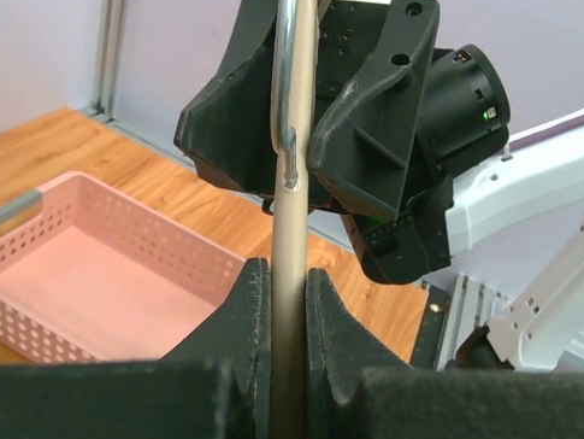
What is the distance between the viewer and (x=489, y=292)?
0.867 metres

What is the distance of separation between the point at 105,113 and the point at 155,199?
0.976 feet

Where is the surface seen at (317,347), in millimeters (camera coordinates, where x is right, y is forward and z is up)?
(4, 88, -22)

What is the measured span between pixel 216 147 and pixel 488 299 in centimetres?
78.1

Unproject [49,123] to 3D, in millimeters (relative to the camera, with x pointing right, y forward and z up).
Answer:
(-404, 867, 160)

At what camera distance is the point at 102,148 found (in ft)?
2.809

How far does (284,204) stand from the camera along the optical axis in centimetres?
14.7

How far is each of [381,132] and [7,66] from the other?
73.7 centimetres

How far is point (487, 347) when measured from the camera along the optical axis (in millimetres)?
543

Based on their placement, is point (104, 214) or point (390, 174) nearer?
point (390, 174)

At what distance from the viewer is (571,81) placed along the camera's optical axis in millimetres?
689

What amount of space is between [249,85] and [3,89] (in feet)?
2.427

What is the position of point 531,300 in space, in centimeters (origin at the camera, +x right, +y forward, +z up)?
(23.2, 50.0, -7.9)

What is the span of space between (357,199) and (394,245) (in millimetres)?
141

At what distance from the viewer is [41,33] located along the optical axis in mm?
791

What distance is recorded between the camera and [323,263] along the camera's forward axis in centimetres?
79.9

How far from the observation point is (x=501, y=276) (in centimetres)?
86.2

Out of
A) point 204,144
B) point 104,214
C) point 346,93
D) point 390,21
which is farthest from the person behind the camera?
point 104,214

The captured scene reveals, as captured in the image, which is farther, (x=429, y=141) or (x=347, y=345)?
(x=429, y=141)

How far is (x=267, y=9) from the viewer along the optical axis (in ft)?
0.704

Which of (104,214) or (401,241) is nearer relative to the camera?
(401,241)

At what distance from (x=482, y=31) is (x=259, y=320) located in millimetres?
713

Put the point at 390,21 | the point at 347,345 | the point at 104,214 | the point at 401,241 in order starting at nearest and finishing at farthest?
the point at 347,345, the point at 390,21, the point at 401,241, the point at 104,214
